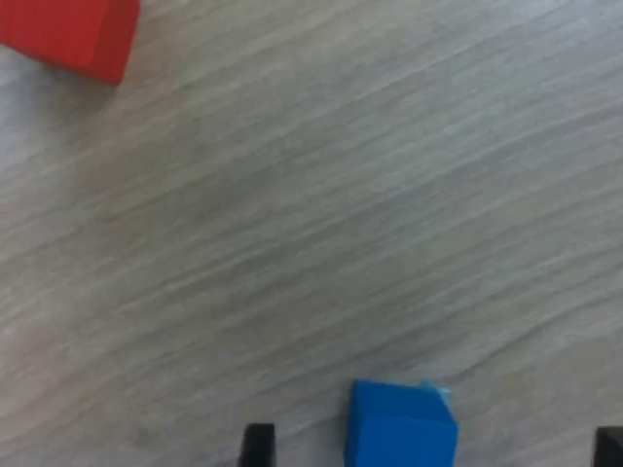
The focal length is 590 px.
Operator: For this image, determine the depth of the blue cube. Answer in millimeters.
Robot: 156 mm
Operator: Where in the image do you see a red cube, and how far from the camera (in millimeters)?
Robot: <73, 34>, 143 mm
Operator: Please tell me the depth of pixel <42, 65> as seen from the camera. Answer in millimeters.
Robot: 169 mm
